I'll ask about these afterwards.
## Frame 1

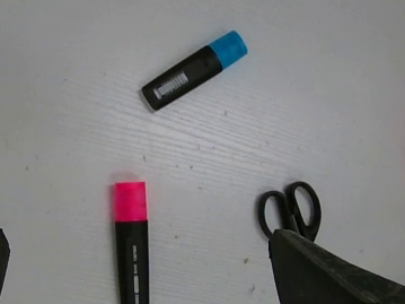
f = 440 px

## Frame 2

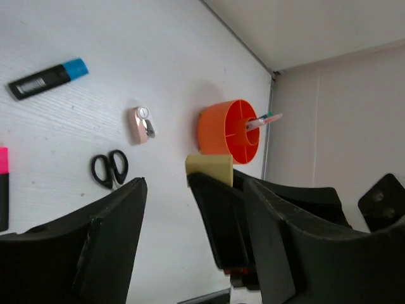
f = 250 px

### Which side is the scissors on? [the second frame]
left

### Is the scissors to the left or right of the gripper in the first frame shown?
right

